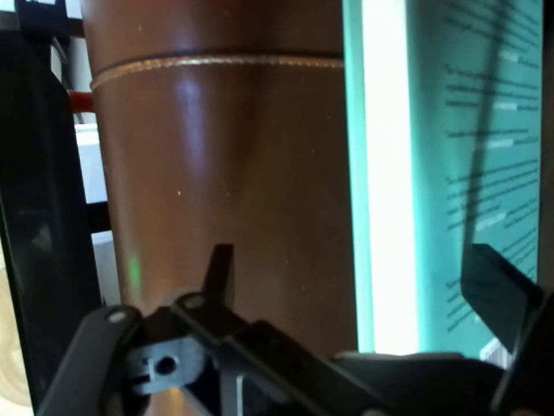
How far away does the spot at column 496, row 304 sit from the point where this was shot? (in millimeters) 137 millimeters.
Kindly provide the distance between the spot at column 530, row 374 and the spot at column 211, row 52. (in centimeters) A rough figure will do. 15 centimeters.
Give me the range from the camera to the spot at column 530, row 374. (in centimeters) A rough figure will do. 8 centimeters.
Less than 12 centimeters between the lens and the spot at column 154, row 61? Nope.
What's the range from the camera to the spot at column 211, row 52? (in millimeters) 176 millimeters.
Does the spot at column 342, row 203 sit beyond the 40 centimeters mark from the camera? Nope.
